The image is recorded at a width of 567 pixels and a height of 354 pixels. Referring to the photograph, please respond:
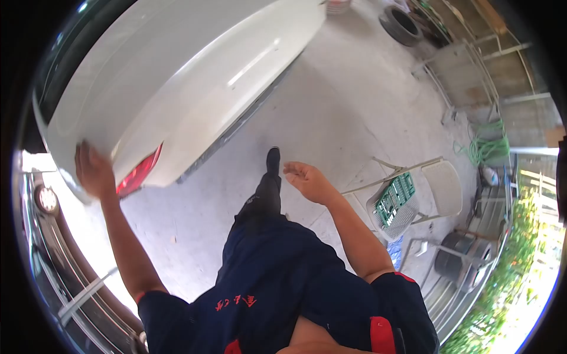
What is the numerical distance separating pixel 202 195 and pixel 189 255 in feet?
1.901

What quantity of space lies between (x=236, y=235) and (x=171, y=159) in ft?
1.084

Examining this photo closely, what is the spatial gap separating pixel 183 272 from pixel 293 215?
1.197 meters

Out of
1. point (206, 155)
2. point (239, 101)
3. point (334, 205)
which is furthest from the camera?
point (206, 155)

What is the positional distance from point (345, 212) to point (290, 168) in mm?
186

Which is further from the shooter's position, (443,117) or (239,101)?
(443,117)

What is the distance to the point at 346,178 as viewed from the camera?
1.544 m

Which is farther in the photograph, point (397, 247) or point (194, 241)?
point (397, 247)

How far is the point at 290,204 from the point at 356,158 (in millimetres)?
717

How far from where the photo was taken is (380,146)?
1559mm

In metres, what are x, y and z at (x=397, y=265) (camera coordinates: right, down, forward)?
(1.225, 0.991, 1.724)

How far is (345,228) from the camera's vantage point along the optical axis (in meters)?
0.415

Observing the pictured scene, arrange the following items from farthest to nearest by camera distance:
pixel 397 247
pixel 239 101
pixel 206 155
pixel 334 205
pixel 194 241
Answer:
pixel 397 247 > pixel 194 241 > pixel 206 155 > pixel 239 101 > pixel 334 205

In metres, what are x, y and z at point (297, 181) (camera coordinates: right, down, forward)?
(0.007, -0.002, 0.436)

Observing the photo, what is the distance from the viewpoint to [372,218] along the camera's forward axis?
111.1 cm

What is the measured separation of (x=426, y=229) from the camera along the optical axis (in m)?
1.764

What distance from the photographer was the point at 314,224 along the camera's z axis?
146.6 centimetres

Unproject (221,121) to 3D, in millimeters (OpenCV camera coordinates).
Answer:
(-263, -221, 587)

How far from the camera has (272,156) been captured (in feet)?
4.183

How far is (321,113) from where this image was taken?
1472mm

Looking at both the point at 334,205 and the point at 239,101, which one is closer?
the point at 334,205

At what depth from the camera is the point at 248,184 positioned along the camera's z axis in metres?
1.400

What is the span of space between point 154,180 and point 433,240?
9.335 feet
